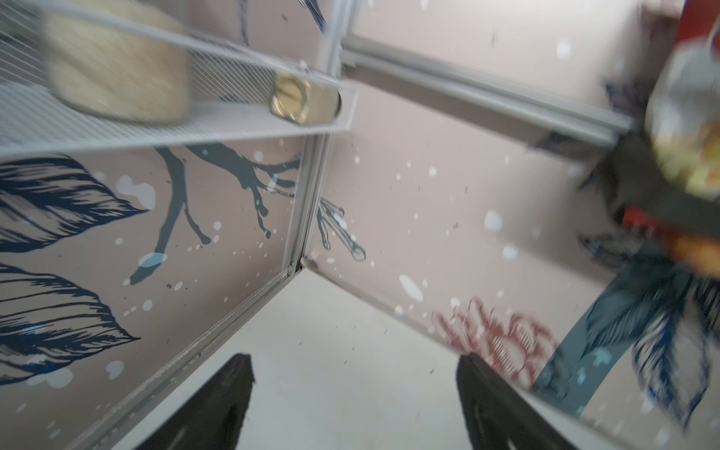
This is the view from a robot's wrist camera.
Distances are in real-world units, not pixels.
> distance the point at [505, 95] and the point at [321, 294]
around 44.5 cm
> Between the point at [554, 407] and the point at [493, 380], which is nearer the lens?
the point at [493, 380]
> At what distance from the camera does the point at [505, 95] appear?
around 36.5 cm
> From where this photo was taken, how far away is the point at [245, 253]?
around 44.9 cm
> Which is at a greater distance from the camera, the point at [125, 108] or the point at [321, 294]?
the point at [321, 294]
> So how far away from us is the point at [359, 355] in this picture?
around 42.2 cm
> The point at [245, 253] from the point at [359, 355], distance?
around 25.7 cm
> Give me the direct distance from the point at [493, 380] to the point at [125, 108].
around 24.8 cm
